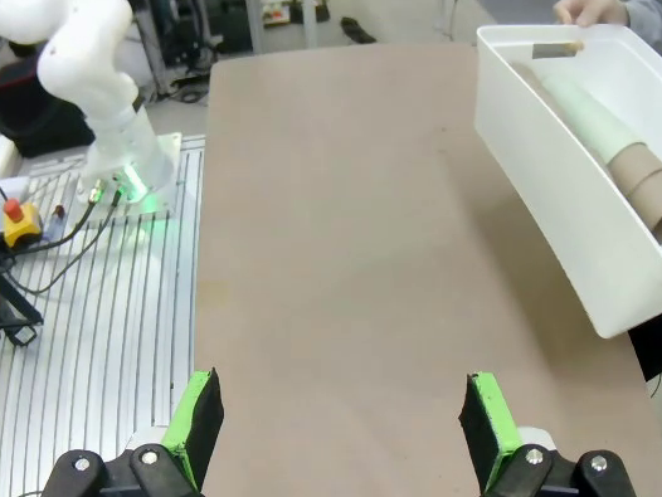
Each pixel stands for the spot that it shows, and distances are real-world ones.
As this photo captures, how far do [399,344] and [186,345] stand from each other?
356 millimetres

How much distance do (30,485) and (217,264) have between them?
49.4 cm

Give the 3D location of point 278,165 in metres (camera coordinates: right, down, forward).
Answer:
(-0.087, -0.139, 0.750)

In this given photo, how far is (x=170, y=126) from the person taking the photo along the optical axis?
86.63 inches

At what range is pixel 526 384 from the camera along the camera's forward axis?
520 millimetres

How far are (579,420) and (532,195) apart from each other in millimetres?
287

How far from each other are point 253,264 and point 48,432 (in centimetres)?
45.9

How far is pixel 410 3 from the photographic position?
3.035m

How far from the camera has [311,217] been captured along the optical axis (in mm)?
684

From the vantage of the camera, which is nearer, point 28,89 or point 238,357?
point 238,357

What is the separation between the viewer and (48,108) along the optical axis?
1.899 m

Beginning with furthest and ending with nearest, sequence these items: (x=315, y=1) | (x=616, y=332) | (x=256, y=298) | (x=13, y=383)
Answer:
(x=315, y=1) → (x=13, y=383) → (x=256, y=298) → (x=616, y=332)

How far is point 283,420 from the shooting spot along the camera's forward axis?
0.506m

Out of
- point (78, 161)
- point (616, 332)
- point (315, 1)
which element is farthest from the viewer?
point (315, 1)

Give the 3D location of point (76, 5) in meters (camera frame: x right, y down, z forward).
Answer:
(-0.408, -0.397, 0.581)

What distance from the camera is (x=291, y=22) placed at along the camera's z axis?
2.806 metres

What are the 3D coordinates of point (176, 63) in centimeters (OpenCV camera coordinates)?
(-86.1, -104.8, 232.4)

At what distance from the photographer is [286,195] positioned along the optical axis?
0.710 m

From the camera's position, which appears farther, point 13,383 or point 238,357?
point 13,383

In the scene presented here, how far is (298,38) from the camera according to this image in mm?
2668

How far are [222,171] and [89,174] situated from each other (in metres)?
0.325

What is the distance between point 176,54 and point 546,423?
251.0cm

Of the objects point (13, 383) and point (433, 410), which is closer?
point (433, 410)
